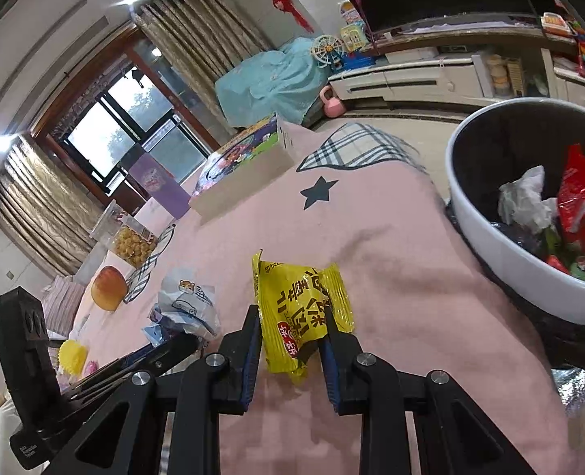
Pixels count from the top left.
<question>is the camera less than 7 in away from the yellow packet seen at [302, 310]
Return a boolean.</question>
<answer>true</answer>
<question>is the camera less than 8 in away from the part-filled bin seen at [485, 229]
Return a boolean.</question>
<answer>true</answer>
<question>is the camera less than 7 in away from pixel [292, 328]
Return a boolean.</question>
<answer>true</answer>
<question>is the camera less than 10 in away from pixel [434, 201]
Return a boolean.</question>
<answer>true</answer>
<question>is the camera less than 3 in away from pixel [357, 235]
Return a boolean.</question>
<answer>false</answer>
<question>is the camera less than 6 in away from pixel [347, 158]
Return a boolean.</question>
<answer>false</answer>
